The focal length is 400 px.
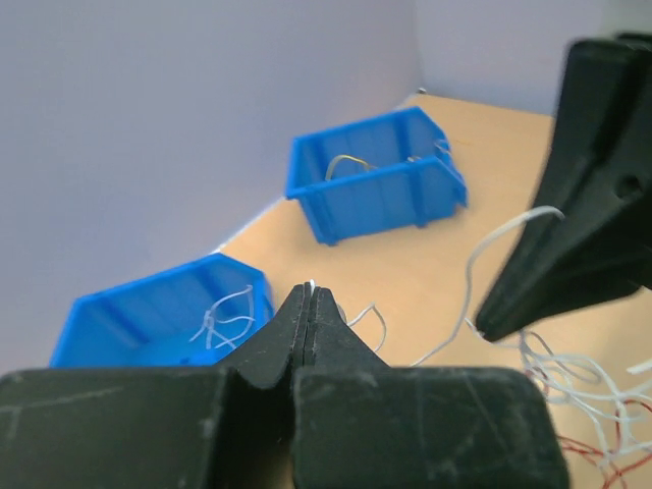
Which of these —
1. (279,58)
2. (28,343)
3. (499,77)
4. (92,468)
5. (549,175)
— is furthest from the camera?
(499,77)

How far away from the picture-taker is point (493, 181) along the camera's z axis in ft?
1.977

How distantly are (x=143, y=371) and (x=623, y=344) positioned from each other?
0.480m

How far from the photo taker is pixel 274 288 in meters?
0.576

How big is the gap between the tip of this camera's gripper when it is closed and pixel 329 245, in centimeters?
45.3

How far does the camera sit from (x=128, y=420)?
32 millimetres

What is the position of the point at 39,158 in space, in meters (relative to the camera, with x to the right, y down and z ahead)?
(-0.346, -0.110, 0.471)

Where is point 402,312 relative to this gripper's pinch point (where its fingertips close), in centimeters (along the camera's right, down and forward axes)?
(9.7, 6.0, 33.9)

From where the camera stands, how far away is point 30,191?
478 millimetres

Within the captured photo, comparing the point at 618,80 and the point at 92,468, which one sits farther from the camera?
the point at 618,80

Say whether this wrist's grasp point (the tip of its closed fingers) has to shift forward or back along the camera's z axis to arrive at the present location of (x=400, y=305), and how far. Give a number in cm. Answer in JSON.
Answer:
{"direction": "forward", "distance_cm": 34.7}

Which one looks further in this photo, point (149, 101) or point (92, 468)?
point (149, 101)

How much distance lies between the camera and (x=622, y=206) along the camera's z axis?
0.146 m

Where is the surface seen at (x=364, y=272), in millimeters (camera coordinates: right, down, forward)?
(49, 31, 551)

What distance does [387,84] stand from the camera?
803mm

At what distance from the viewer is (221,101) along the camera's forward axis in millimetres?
591

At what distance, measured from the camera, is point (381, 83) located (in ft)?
2.594

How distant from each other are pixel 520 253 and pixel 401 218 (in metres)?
0.408

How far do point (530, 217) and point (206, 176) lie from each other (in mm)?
540

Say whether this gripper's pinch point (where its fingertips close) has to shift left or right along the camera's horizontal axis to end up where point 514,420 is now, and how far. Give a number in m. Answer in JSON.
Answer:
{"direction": "right", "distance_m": 0.021}

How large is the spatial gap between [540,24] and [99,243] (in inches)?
29.55

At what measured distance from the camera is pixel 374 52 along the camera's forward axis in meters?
0.747

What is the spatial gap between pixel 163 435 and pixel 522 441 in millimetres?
28

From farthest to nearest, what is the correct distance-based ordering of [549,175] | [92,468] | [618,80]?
[549,175] > [618,80] > [92,468]

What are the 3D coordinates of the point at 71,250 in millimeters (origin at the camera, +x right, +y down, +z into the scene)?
(-348, 0, 535)

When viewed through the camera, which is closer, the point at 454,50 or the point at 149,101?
the point at 149,101

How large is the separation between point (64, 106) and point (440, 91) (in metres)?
0.698
